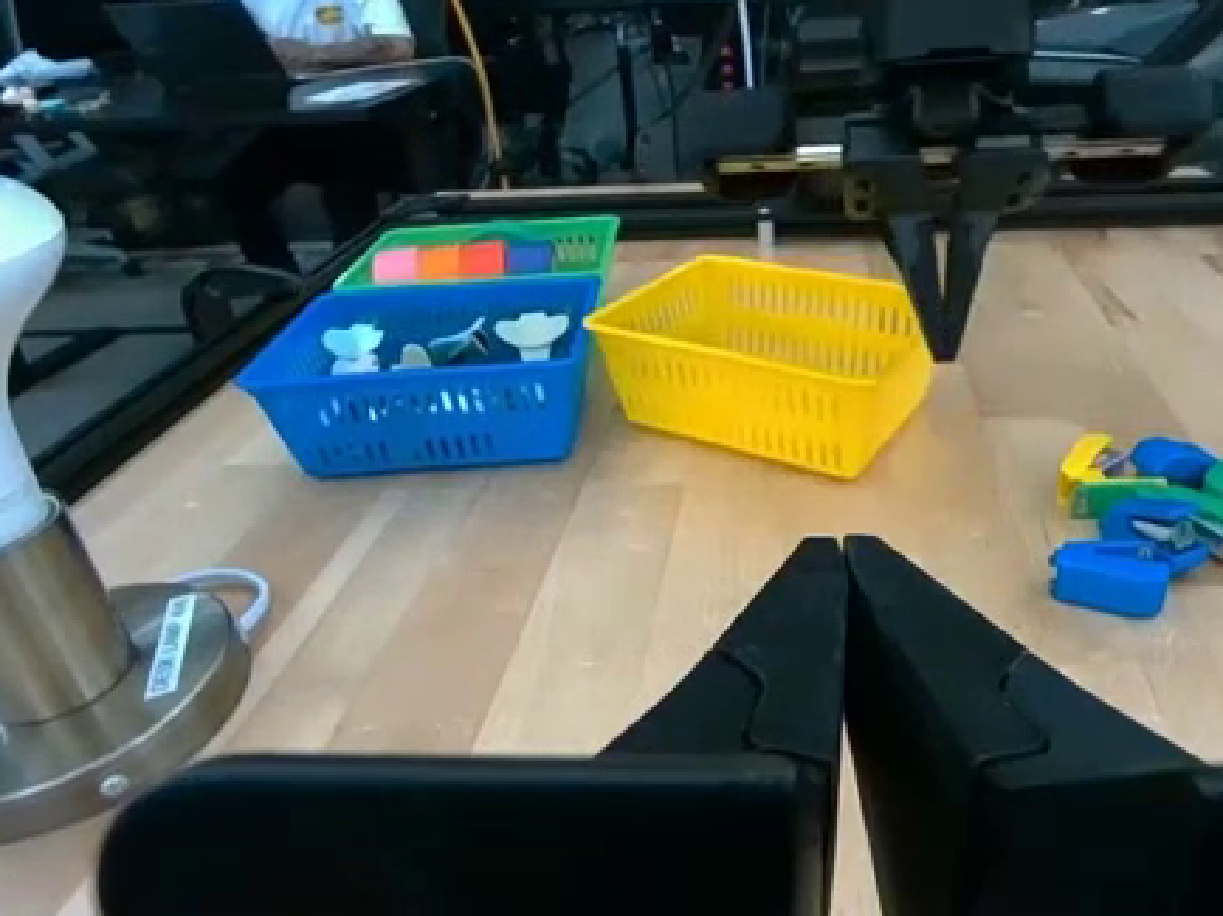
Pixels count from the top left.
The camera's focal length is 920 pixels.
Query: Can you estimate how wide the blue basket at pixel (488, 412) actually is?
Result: 0.146 m
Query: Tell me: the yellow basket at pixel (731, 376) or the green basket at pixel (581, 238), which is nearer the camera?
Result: The yellow basket
